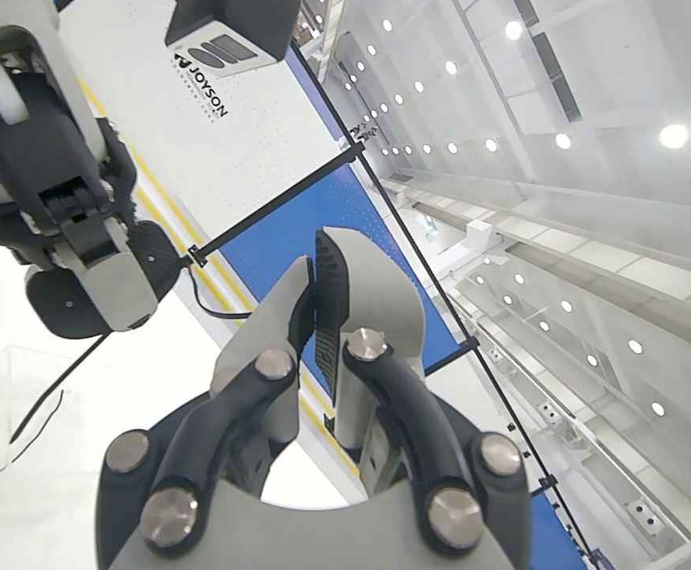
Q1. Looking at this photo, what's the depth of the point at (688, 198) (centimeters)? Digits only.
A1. 352.0

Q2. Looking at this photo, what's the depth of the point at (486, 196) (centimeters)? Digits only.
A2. 626.7

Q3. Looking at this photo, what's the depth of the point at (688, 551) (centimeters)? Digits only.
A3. 387.0

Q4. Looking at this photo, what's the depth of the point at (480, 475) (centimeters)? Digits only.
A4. 7.0

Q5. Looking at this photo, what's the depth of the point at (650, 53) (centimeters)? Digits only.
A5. 298.4

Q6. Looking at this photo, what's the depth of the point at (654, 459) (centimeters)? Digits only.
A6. 483.7

